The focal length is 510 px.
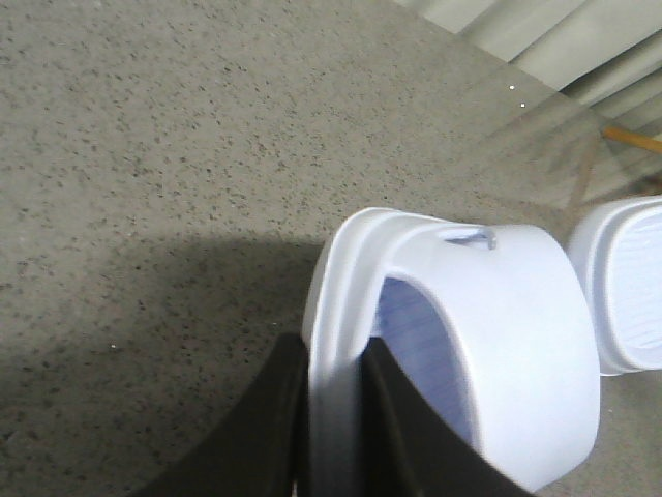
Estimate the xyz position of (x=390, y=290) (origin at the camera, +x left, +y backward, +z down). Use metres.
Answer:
(-0.018, -0.159, 0.020)

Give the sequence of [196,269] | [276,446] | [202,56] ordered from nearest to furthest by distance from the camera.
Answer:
1. [276,446]
2. [196,269]
3. [202,56]

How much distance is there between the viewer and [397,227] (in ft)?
0.46

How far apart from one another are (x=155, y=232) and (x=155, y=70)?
0.09m

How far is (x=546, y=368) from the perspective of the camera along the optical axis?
152mm

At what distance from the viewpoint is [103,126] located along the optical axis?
0.770 feet

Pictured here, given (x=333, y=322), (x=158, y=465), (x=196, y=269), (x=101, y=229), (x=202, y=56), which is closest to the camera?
(x=333, y=322)

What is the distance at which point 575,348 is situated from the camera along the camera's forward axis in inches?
6.36

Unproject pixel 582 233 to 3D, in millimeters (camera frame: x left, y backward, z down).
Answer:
(-118, -242, 3)

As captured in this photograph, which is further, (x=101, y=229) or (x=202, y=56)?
(x=202, y=56)

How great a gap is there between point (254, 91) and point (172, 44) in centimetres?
5.4

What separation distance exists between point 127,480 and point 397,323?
11.3cm

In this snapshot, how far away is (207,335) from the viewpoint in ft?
0.74

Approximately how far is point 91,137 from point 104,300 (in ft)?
0.25

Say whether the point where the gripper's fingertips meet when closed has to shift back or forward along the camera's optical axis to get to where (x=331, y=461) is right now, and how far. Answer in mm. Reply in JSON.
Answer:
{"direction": "back", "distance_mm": 22}

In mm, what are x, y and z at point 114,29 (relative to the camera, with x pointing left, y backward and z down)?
(111, -262, -101)

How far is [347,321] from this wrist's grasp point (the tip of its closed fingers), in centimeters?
1.8

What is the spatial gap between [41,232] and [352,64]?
282 millimetres

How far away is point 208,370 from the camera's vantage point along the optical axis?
0.723 ft

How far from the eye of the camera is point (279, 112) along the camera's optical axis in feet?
1.06

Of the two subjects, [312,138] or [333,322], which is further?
[312,138]

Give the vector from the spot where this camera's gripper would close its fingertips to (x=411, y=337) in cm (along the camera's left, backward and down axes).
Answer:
(-2.5, -4.3, 0.1)

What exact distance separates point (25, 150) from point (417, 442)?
7.81 inches

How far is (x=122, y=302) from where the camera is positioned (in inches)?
8.16

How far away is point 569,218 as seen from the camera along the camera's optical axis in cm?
61.2

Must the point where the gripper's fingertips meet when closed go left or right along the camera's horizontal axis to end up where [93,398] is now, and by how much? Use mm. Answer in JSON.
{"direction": "left", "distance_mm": 86}

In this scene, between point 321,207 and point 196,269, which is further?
point 321,207
